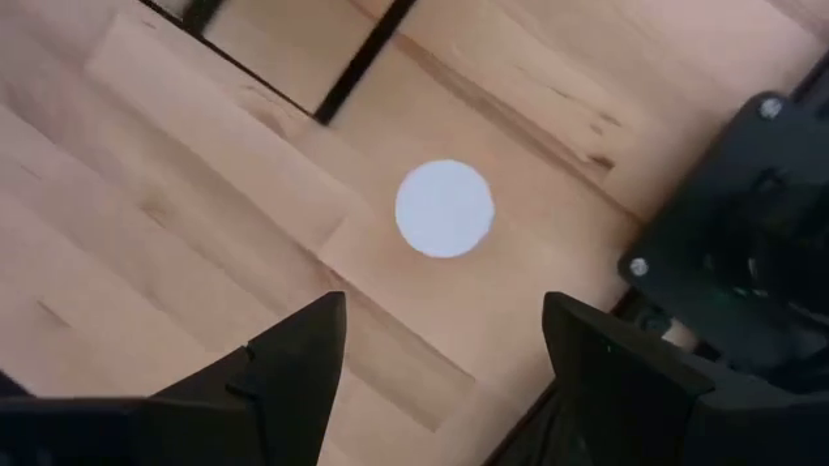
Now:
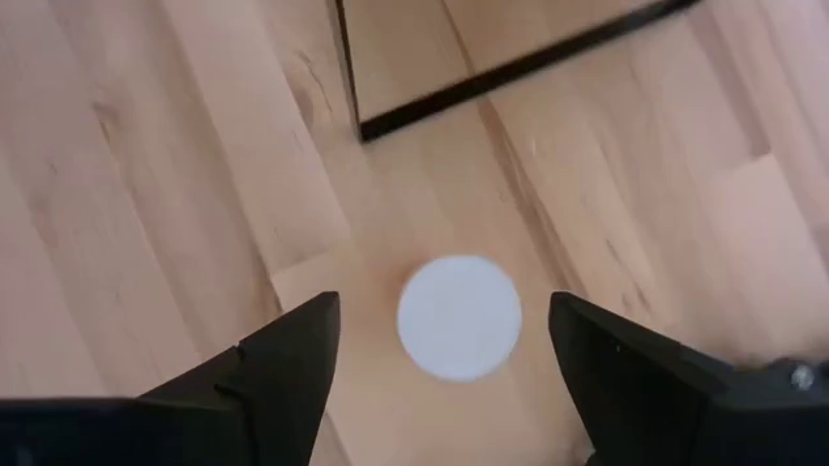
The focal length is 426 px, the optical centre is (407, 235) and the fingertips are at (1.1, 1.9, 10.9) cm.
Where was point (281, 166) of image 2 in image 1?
[281, 176]
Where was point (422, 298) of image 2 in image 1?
[408, 208]
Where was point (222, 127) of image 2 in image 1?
[227, 172]
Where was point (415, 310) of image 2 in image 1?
[411, 217]
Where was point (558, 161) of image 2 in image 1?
[482, 50]
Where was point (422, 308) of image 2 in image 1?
[416, 214]
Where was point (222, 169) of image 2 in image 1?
[245, 202]
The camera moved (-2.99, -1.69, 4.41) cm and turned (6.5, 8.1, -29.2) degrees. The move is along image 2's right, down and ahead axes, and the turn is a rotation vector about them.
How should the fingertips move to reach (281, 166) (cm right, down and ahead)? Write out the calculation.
Same point in image 1: (281, 176)
Lens distortion: small
With the camera's turn undone = (281, 176) rotated by (-6.5, -8.1, 29.2) degrees = (253, 150)
Disparity in x = 253 - 281 = -28 px
Pixels from centre = 253 - 407 = -154 px
Depth = (focal length × move right - pixels from centre × move ahead) / disparity = (426 × (-2.99) - (-154) × 4.41) / (-28) = (-1273.74 - (-679.14)) / (-28) = -594.6 / (-28) = 21.2 cm
Right of the camera = (x - centre x) × depth / focal length = (281 - 407) × 21.2 / 426 = -6.3 cm
Down from the camera = (y - centre y) × depth / focal length = (166 - 235) × 21.2 / 426 = -3.4 cm
Offset = (right, down, depth) - fingertips = (-6.3, -3.4, 21.2) - (1.1, 1.9, 10.9) = (-7.4, -5.3, 10.3) cm
Between the fingers? no
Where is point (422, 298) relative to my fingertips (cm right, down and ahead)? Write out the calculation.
Same point in image 1: (408, 208)
Lens distortion: small
With the camera's turn undone = (408, 208) rotated by (-6.5, -8.1, 29.2) degrees = (351, 243)
Disparity in x = 351 - 422 = -71 px
Pixels from centre = 351 - 407 = -56 px
Depth = (focal length × move right - pixels from centre × move ahead) / disparity = (426 × (-2.99) - (-56) × 4.41) / (-71) = (-1273.74 - (-246.96)) / (-71) = -1026.78 / (-71) = 14.5 cm
Right of the camera = (x - centre x) × depth / focal length = (422 - 407) × 14.5 / 426 = 0.5 cm
Down from the camera = (y - centre y) × depth / focal length = (298 - 235) × 14.5 / 426 = 2.1 cm
Offset = (right, down, depth) - fingertips = (0.5, 2.1, 14.5) - (1.1, 1.9, 10.9) = (-0.6, 0.2, 3.6) cm
Between the fingers? no
